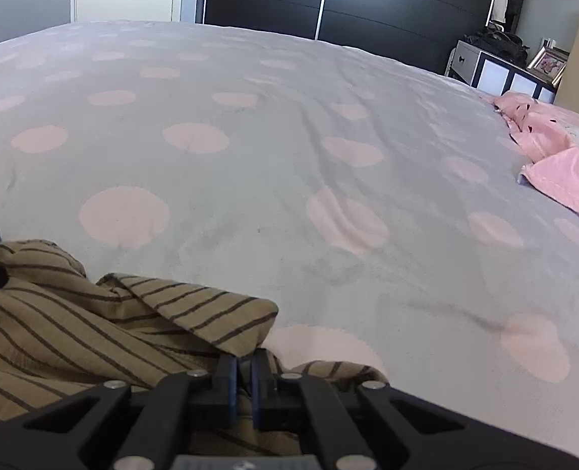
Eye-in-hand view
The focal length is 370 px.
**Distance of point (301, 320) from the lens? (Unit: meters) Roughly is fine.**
0.21

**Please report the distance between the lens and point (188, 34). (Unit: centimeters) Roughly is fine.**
92

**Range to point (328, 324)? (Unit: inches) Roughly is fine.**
8

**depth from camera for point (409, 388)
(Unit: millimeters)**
186

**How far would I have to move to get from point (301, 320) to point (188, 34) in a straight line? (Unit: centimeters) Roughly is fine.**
97

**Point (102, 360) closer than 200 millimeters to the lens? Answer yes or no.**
Yes

